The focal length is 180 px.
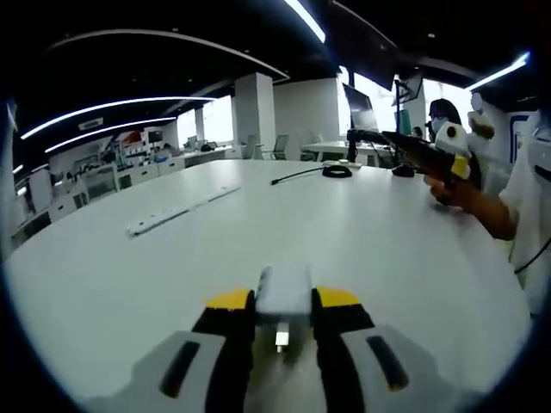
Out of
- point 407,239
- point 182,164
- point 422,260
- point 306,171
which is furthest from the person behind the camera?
point 182,164

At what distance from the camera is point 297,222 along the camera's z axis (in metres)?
0.26

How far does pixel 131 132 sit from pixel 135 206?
22.875 feet

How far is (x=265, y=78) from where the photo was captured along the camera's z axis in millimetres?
3712

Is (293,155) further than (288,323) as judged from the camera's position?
Yes

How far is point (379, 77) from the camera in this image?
0.70 m

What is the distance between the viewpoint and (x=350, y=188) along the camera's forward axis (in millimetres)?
407

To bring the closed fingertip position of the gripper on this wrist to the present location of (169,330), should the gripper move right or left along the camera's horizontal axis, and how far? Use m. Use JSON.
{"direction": "left", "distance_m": 0.083}

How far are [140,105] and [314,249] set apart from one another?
21.666 ft

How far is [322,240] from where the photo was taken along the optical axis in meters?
0.21

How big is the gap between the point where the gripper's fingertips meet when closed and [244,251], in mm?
85

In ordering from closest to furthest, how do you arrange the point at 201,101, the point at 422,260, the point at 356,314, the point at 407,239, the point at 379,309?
1. the point at 356,314
2. the point at 379,309
3. the point at 422,260
4. the point at 407,239
5. the point at 201,101

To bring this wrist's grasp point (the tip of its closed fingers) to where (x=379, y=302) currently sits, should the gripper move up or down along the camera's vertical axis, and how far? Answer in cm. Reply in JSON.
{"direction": "down", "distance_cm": 2.9}

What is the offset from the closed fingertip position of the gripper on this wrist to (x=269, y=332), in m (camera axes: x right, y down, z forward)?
(-0.004, 0.037, -0.022)

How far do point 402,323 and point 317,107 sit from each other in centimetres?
512.9

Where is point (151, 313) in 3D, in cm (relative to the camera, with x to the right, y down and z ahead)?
(-11.1, 9.4, 10.7)

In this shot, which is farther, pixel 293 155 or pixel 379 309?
pixel 293 155

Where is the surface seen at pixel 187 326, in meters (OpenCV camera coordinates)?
(-0.071, 0.093, 0.104)

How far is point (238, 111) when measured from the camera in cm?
395.9

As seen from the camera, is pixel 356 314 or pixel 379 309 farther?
pixel 379 309

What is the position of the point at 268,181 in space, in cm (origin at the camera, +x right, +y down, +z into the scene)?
(-3.0, -6.9, 50.6)

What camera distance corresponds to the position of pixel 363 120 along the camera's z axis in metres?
0.75

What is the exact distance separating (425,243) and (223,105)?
6.71 metres

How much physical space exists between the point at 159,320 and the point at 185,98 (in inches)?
239.88

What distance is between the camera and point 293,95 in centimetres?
447.2

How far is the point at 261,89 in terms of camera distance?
366.6 cm

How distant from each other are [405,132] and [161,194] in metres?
1.75
